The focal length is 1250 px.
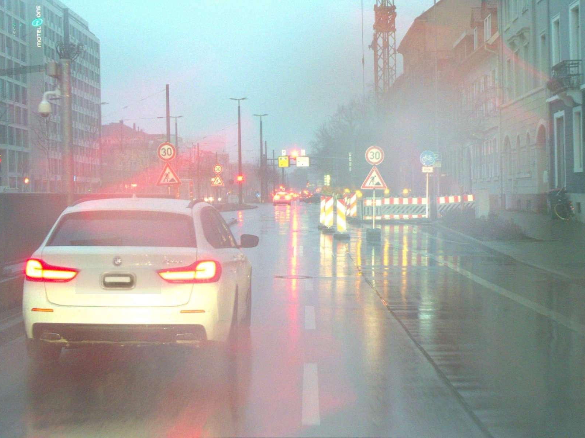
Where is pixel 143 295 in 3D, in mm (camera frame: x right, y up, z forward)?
(-1151, -586, 9666)

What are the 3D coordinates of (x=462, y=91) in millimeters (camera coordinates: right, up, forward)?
(6560, 4903, 48429)

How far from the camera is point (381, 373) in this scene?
39612mm

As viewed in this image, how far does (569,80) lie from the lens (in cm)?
4417

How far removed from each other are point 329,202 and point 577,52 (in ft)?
35.2

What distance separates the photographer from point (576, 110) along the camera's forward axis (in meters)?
47.1

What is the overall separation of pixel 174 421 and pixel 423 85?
101 feet

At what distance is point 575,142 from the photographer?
4865cm

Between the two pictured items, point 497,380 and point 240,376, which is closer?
point 240,376

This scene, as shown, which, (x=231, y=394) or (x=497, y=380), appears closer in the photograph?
(x=231, y=394)

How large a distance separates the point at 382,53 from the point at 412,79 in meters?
9.44

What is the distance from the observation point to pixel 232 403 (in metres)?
9.55

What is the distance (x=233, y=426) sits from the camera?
9.57 m

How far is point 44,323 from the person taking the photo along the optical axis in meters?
9.59

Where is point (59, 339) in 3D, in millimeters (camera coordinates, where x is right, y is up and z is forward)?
(-1785, -923, 9609)

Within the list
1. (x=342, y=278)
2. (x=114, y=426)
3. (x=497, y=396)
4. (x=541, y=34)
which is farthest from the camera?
(x=541, y=34)

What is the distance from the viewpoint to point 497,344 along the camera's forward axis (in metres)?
48.5

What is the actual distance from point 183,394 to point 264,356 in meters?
0.68

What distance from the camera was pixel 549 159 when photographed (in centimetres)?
5282

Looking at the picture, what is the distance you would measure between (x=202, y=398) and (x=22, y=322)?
1.50m

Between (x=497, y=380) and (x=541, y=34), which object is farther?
(x=541, y=34)

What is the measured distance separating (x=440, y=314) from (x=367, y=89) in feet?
41.6

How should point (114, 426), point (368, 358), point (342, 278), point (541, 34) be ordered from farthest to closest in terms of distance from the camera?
point (541, 34) > point (342, 278) > point (368, 358) > point (114, 426)
